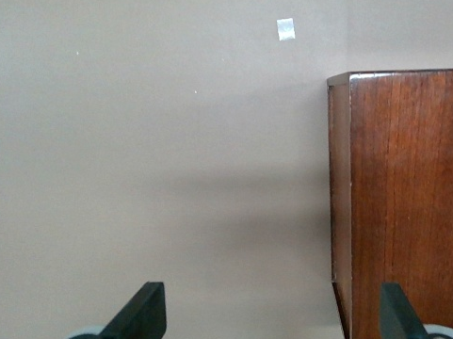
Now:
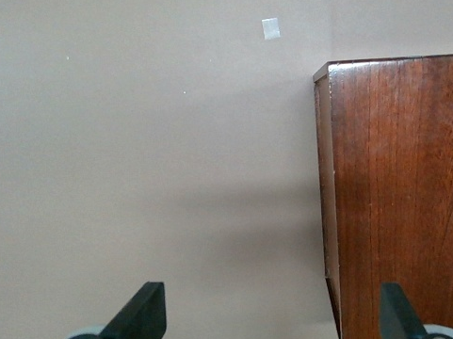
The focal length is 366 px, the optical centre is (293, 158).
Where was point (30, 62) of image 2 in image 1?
[39, 57]
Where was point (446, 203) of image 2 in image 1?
out of view
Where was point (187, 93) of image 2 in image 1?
[199, 93]
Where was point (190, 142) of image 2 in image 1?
[200, 143]
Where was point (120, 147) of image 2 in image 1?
[128, 145]
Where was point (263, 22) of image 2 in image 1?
[278, 22]
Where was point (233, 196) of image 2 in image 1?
[241, 198]
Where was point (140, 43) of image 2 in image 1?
[152, 41]
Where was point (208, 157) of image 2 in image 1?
[218, 158]
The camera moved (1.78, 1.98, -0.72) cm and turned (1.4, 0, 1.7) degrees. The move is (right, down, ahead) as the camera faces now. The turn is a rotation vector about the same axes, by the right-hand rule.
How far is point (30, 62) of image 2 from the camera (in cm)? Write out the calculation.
Same point in image 1: (39, 57)
Lens distortion: small
With the camera's turn undone = (39, 57) rotated by (-1.4, 0, -1.7) degrees = (38, 74)
Parallax in y = 74 - 62 = 12 px
Pixels from centre = 74 - 158 = -84 px
Depth = (focal length · move down - pixels from centre · move ahead) / parallax = (366 · 1.98 - (-84) · (-0.72)) / 12 = (724.68 - 60.48) / 12 = 664.2 / 12 = 55.4 cm
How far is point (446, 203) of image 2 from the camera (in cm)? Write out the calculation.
Same point in image 1: out of view, so can't triangulate
Depth ≈ 39.0 cm
